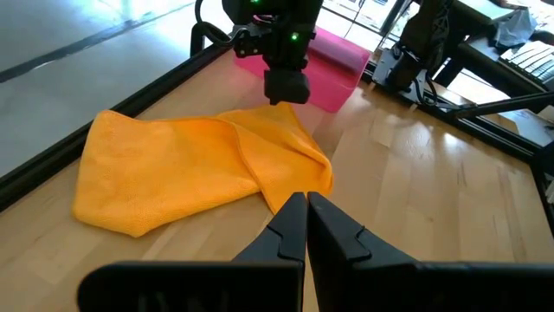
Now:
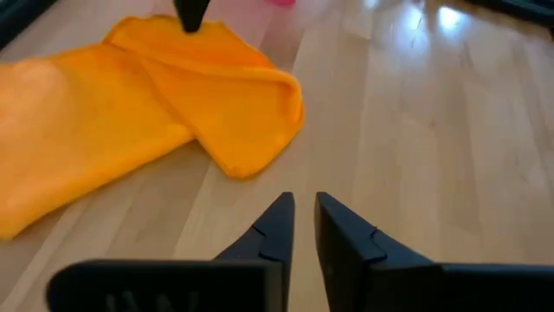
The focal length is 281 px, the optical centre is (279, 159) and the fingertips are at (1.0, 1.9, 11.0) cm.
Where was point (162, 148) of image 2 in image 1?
[238, 193]
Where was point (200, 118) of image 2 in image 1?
[263, 175]
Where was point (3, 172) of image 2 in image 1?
[139, 191]
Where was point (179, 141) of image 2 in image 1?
[249, 191]
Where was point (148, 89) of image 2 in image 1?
[232, 151]
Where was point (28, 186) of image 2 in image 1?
[152, 204]
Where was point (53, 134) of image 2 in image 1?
[168, 172]
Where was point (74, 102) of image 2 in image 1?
[183, 153]
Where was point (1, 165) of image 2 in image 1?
[138, 187]
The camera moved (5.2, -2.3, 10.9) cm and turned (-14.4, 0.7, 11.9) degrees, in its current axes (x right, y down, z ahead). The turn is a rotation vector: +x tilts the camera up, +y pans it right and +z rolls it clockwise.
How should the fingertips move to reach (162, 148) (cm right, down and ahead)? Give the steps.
Match in image 1: (238, 193)
Lens distortion: small
With the camera's turn undone = (238, 193) rotated by (14.4, -0.7, -11.9) degrees = (235, 131)
Shift in x = 235 - 162 = 73 px
Pixels from centre = 235 - 279 = -44 px
Depth = (focal length × move right - pixels from centre × move ahead) / shift = (281 × 5.2 - (-44) × 10.9) / 73 = (1461.2 - (-479.6)) / 73 = 1940.8 / 73 = 26.6 cm
Right of the camera = (x - centre x) × depth / focal length = (162 - 279) × 26.6 / 281 = -11.1 cm
Down from the camera = (y - centre y) × depth / focal length = (148 - 159) × 26.6 / 281 = -1.0 cm
From the fingertips = (right, down, depth) - fingertips = (-11.1, -1.0, 26.6) - (1.0, 1.9, 11.0) = (-12.1, -2.9, 15.6) cm
Is that point where the fingertips would close? no
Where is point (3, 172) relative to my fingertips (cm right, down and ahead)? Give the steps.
Match in image 1: (139, 191)
Lens distortion: small
With the camera's turn undone = (139, 191) rotated by (14.4, -0.7, -11.9) degrees = (138, 149)
Shift in x = 138 - 3 = 135 px
Pixels from centre = 138 - 279 = -141 px
Depth = (focal length × move right - pixels from centre × move ahead) / shift = (281 × 5.2 - (-141) × 10.9) / 135 = (1461.2 - (-1536.9)) / 135 = 2998.1 / 135 = 22.2 cm
Right of the camera ≈ -22.0 cm
Down from the camera ≈ 1.0 cm
From the fingertips = (right, down, depth) - fingertips = (-22.0, 1.0, 22.2) - (1.0, 1.9, 11.0) = (-23.0, -0.9, 11.2) cm
Is that point where the fingertips would close? no
